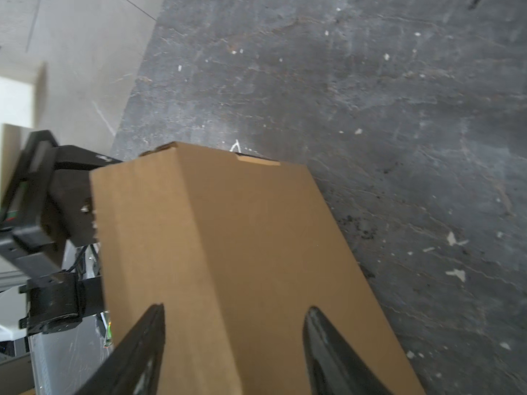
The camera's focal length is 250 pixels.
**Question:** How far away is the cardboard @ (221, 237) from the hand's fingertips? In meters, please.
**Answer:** 0.041 m

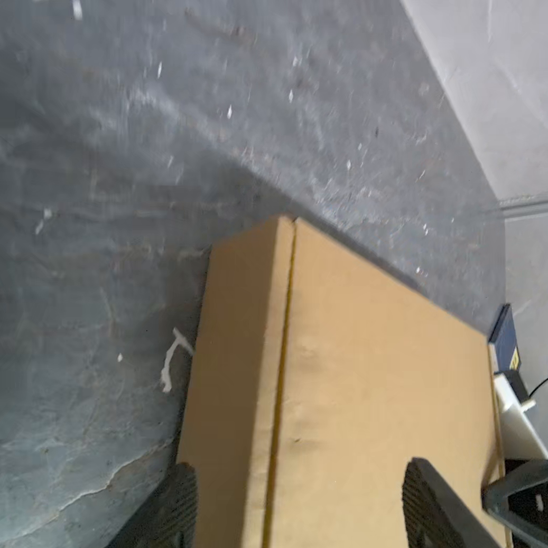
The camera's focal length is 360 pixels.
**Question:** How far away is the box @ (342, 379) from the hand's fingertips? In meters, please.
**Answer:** 0.066 m

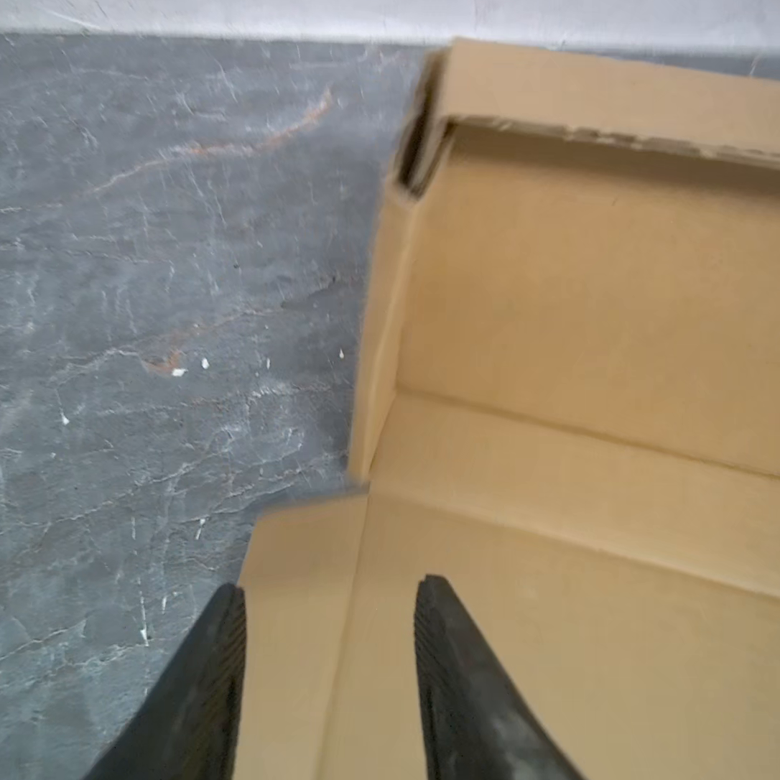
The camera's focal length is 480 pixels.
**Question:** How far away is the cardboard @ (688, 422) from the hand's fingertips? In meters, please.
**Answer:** 0.194 m

